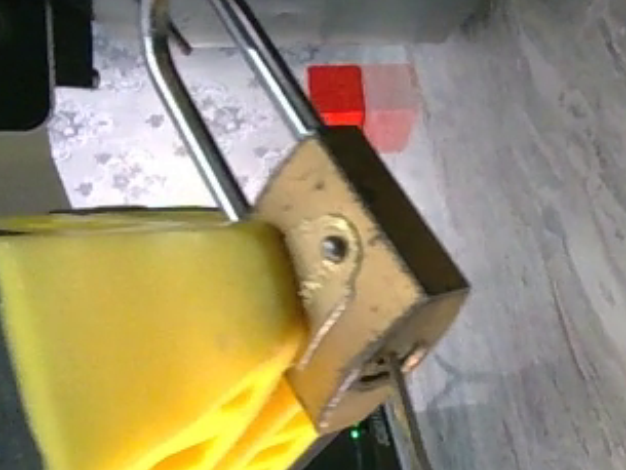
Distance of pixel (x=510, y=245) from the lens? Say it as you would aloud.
Nineteen centimetres.

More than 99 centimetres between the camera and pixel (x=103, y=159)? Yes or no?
No.

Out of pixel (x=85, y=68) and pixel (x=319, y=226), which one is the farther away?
Pixel (x=85, y=68).

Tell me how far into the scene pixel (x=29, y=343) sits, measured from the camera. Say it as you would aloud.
Ten centimetres.

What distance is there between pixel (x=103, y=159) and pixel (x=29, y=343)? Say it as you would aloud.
Sixty-three centimetres.

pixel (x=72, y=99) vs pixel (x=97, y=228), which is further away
Pixel (x=72, y=99).

